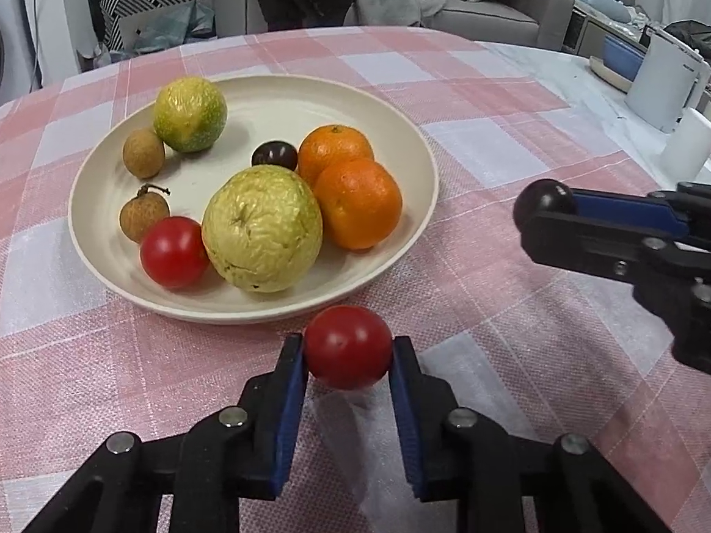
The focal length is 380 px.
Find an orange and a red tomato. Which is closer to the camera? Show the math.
Orange: at (359, 197), depth ≈ 15.9 cm
Red tomato: at (346, 340), depth ≈ 11.1 cm
Compare the depths: 11.1 < 15.9
Answer: red tomato
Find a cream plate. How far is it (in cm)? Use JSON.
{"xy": [267, 106], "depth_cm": 25.9}
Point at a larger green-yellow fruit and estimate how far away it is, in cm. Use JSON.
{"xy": [190, 106], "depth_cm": 19.3}
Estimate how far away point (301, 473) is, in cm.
11.7
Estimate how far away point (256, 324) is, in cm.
15.7
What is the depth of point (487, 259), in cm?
19.2
